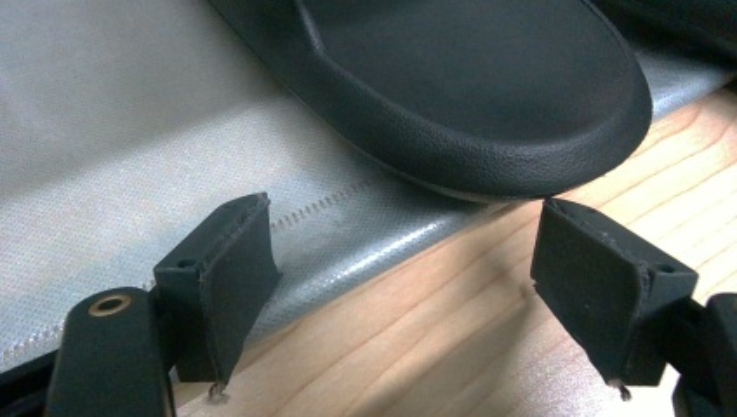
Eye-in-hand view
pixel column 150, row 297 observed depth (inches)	2.5
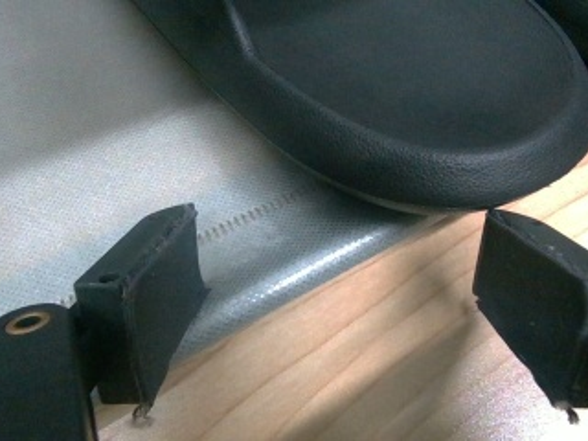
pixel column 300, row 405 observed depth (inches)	3.6
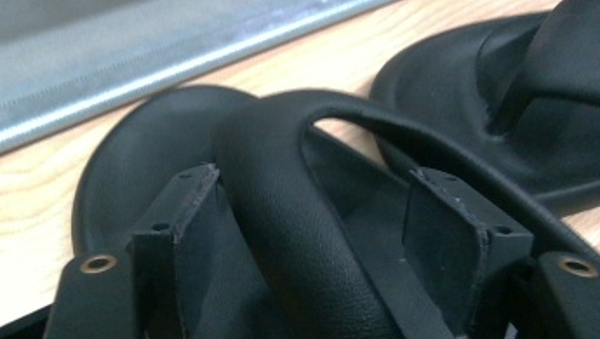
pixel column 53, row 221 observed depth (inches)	5.9
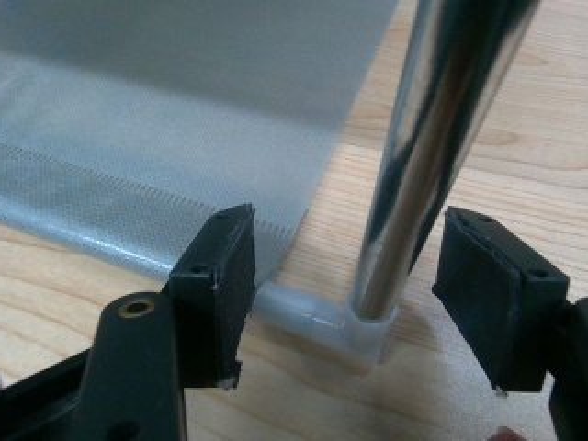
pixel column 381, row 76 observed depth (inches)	7.0
